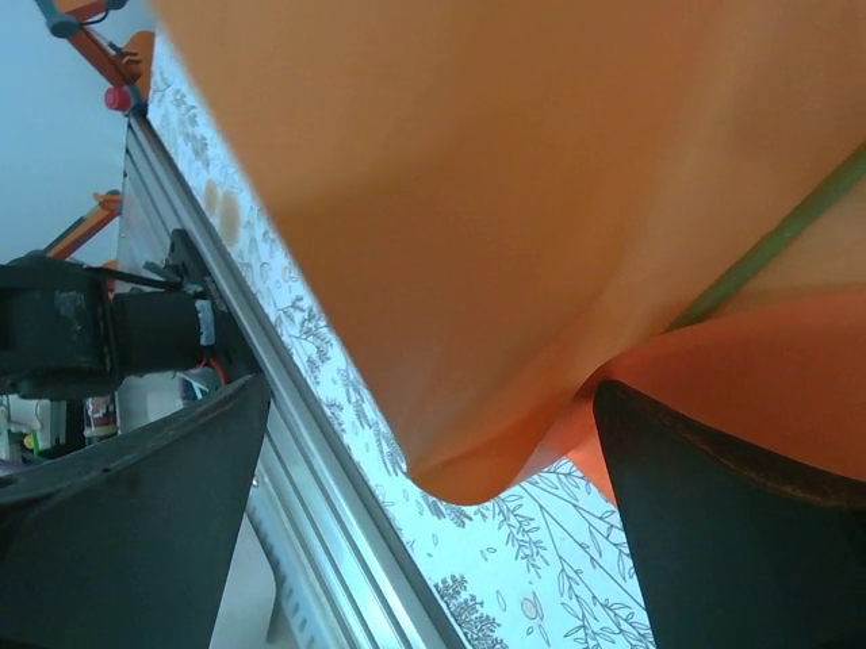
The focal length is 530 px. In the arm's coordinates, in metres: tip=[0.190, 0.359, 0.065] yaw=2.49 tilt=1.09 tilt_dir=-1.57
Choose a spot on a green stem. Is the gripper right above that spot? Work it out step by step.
Green stem: pixel (843, 172)
Spot straight below the gripper: (545, 370)
Gap right in the picture ≈ 0.081 m
Gap up in the picture ≈ 0.055 m
Picture right, in the arm's axes = (cos(yaw), sin(yaw)) = (cos(2.49), sin(2.49)) = (-0.795, 0.606)
Picture up, in the arm's axes = (-sin(yaw), cos(yaw)) = (-0.606, -0.795)
Move = gap right · picture right + gap up · picture up = 0.081 · (-0.795, 0.606) + 0.055 · (-0.606, -0.795) = (-0.098, 0.005) m
New position = tip + move = (0.190, 0.359) + (-0.098, 0.005) = (0.092, 0.364) m
Length of the move = √((-0.098)² + 0.005²) = 0.098 m
Lined up (within 0.02 m)? 0.098 ≥ 0.02, so no
